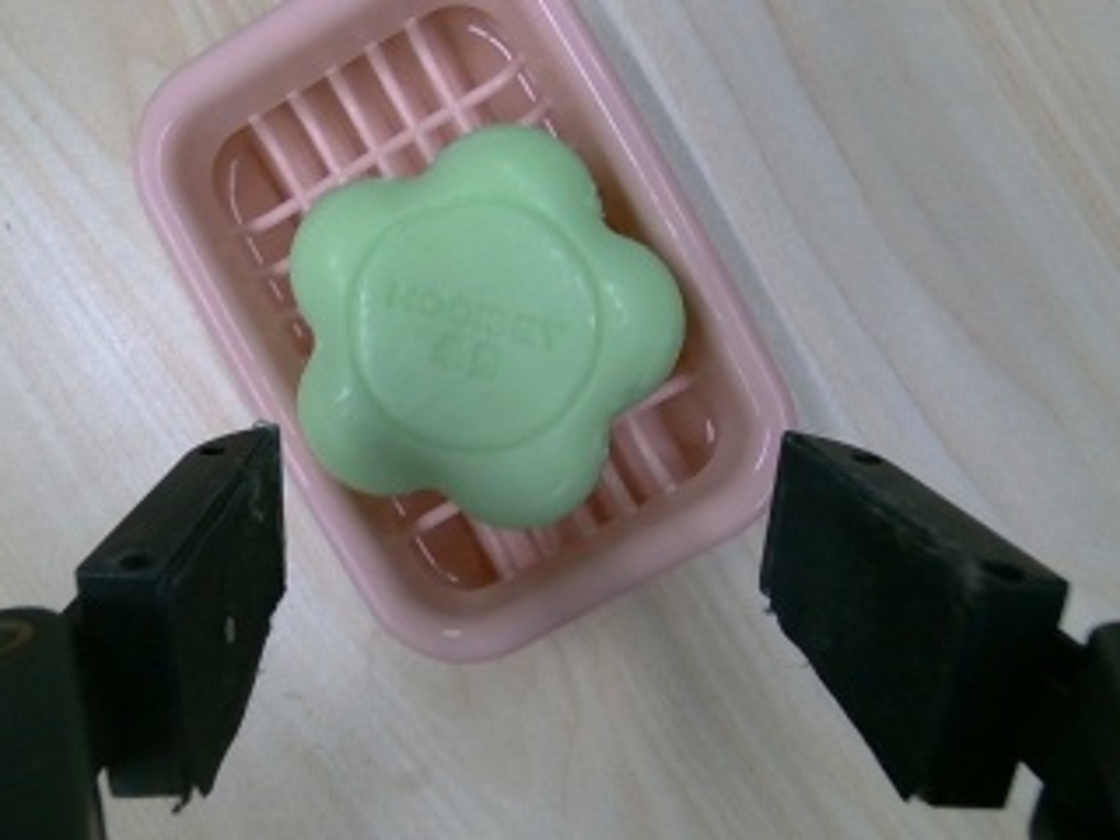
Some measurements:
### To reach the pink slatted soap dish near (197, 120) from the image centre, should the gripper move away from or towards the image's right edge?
away from

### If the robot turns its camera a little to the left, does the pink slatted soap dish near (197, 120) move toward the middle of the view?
yes

